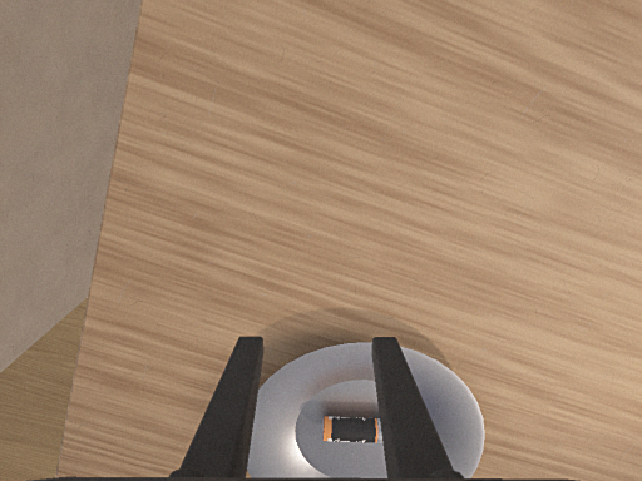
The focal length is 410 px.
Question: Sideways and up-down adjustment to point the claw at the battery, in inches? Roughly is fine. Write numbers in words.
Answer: One inch right, six inches down

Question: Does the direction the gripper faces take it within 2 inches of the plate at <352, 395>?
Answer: Nope

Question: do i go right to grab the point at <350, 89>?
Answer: Yep

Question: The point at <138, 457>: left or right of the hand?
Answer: Left

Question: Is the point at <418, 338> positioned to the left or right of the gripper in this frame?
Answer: Right

